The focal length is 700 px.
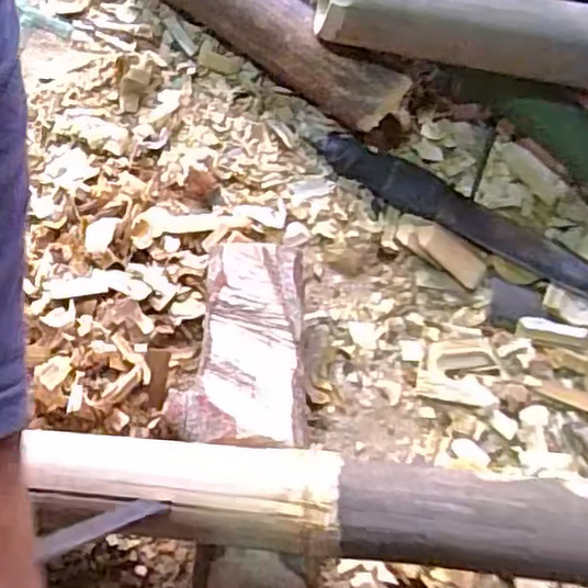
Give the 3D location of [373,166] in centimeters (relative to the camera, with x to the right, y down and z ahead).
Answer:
(6.0, -10.7, 58.9)

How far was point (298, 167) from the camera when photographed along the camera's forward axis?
584 mm

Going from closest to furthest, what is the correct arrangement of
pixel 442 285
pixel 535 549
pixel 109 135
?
1. pixel 535 549
2. pixel 109 135
3. pixel 442 285

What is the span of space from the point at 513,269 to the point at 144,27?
35.7cm

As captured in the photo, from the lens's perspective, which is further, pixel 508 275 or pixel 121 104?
pixel 508 275

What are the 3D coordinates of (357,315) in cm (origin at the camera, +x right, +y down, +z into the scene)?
(4.3, 1.2, 58.5)

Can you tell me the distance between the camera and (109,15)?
1.827ft

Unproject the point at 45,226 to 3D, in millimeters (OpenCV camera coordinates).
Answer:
(-194, -52, 519)

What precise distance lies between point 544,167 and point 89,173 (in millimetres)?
381

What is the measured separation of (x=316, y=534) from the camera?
449mm

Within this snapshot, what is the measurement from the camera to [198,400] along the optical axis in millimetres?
506

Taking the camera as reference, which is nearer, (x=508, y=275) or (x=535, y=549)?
(x=535, y=549)

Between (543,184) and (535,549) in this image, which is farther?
(543,184)

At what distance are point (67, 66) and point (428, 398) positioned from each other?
387 millimetres

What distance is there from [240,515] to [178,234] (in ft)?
0.684

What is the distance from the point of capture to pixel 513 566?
47.4 centimetres

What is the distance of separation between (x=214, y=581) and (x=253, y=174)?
0.294m

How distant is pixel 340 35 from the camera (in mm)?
525

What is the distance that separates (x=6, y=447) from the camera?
303mm

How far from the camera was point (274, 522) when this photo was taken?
0.449 m

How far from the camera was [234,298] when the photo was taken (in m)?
0.503

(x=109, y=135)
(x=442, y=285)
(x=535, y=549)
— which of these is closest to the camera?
(x=535, y=549)

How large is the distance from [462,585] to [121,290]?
0.308 metres
